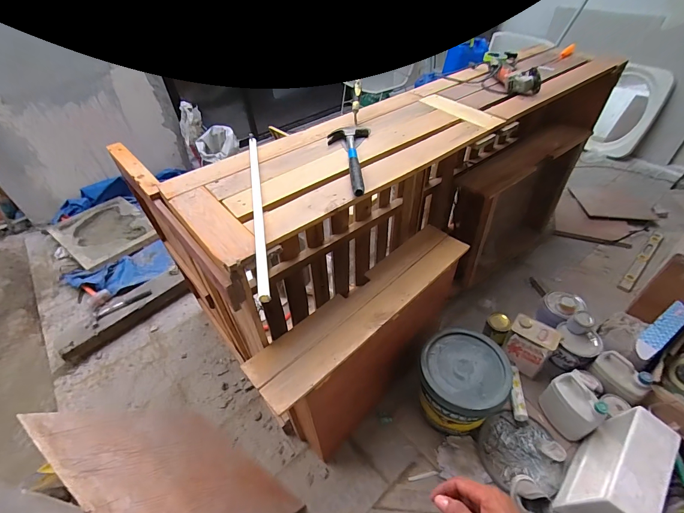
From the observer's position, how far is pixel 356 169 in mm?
876

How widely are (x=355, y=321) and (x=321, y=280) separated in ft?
1.86

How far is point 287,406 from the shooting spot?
0.81 m

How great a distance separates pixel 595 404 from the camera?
44.59 inches

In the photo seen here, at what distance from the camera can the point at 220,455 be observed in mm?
1194

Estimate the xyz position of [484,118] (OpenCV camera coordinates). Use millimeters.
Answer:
(467, -454, 1116)

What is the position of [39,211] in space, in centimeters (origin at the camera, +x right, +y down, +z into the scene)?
(-197.9, -29.7, 222.6)

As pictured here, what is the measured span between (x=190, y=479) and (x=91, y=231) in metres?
1.84

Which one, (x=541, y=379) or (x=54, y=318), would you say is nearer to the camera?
(x=541, y=379)

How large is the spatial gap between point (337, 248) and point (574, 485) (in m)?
1.17

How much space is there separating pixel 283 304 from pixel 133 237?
126.0 cm

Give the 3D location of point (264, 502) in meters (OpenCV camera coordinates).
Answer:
(-0.241, 0.770, 1.063)

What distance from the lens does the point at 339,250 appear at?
4.912 feet

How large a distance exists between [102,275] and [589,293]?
102.16 inches

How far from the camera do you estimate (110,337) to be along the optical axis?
1650 mm

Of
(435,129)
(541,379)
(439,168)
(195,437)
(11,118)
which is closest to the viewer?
(435,129)

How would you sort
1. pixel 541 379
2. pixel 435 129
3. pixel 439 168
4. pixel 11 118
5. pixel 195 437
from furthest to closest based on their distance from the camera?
1. pixel 11 118
2. pixel 439 168
3. pixel 541 379
4. pixel 195 437
5. pixel 435 129

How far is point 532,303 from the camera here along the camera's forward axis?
1656 millimetres

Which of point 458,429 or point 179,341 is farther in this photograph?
point 179,341

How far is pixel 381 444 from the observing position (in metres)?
1.30

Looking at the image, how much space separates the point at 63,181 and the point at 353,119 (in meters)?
2.20

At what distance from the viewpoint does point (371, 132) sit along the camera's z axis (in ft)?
3.56
